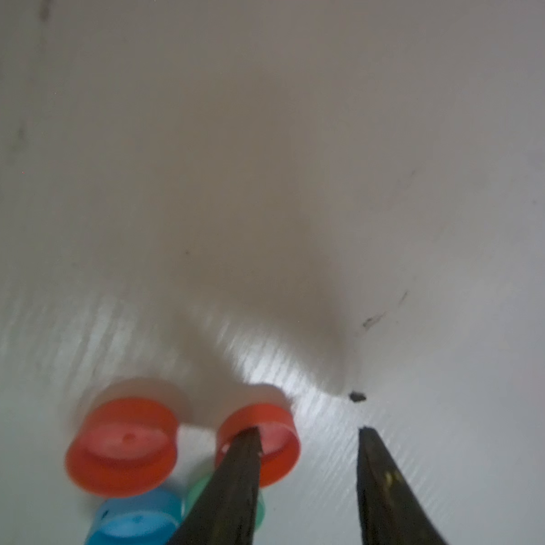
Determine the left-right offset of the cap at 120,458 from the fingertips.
2.1 inches to the left, more or less.
